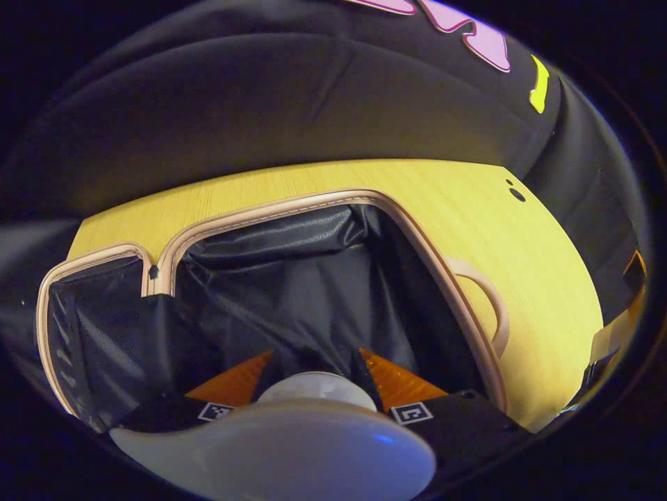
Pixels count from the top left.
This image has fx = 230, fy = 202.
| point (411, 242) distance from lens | 19.2 cm |
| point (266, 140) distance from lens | 27.5 cm |
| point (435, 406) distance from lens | 6.4 cm |
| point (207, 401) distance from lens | 6.4 cm |
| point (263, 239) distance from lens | 20.3 cm |
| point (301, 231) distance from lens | 21.4 cm |
